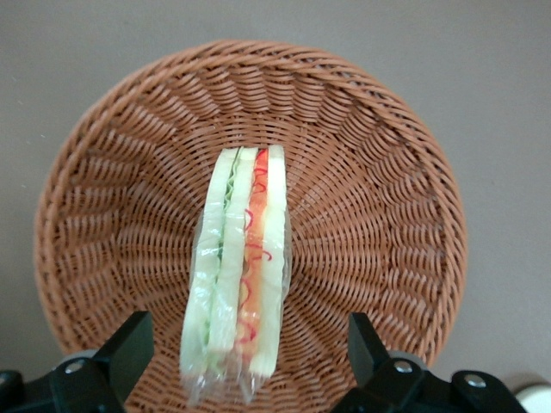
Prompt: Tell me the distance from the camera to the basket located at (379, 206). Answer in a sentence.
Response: The camera is 26.6 centimetres from the basket located at (379, 206).

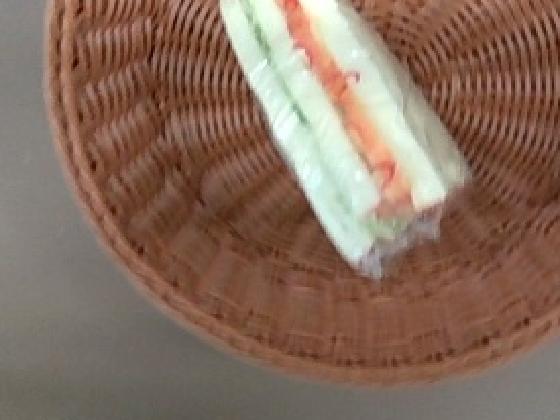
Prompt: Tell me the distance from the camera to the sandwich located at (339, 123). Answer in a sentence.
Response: The camera is 30.4 centimetres from the sandwich located at (339, 123).

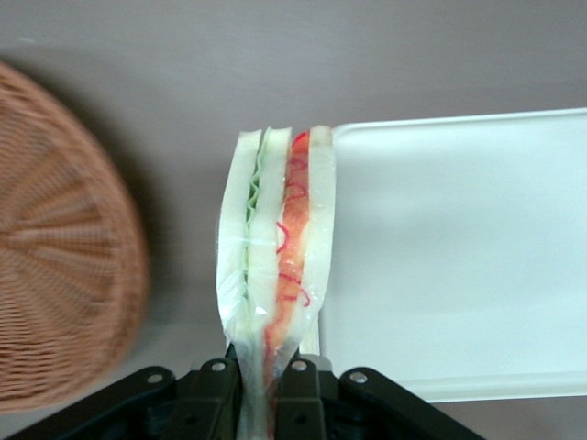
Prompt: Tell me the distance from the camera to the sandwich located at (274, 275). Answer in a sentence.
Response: The camera is 13.4 centimetres from the sandwich located at (274, 275).

